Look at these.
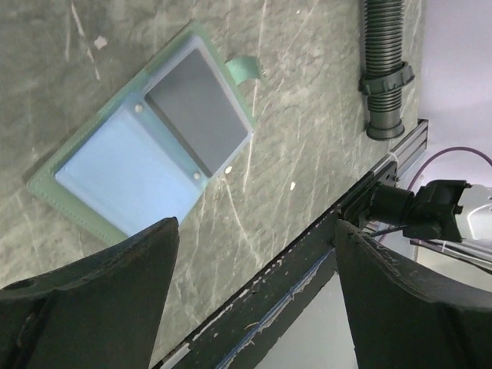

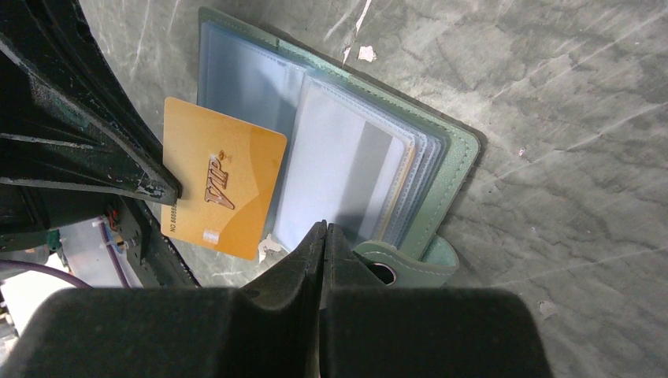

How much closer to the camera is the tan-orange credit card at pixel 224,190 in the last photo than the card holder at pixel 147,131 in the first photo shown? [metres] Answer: 0.054
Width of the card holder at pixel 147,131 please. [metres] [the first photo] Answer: 0.096
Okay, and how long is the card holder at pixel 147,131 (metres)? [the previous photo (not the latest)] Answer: 0.188
